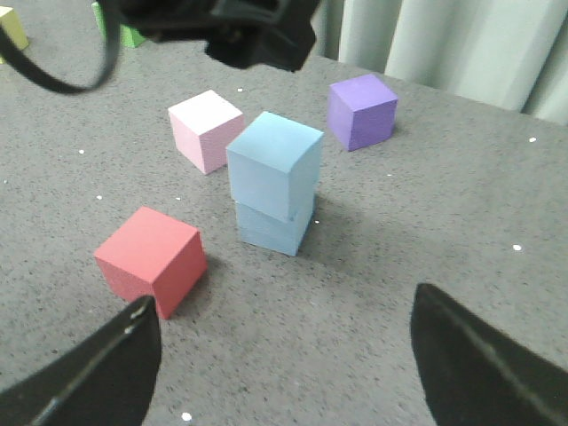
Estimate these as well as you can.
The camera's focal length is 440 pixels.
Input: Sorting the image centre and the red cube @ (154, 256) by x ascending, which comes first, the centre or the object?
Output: the object
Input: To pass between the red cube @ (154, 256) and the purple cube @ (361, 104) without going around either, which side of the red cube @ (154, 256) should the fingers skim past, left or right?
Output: right
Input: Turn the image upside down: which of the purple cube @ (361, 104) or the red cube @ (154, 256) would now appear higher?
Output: the red cube
